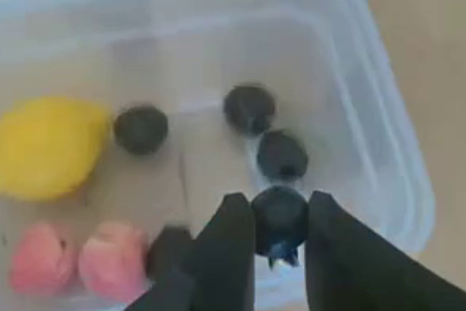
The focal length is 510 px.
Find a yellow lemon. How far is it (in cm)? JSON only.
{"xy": [49, 135], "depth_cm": 22.9}
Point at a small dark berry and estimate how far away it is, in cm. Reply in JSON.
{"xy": [282, 159], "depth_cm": 24.6}
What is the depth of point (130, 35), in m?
0.284
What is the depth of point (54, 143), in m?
0.229
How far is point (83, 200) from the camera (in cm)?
24.7
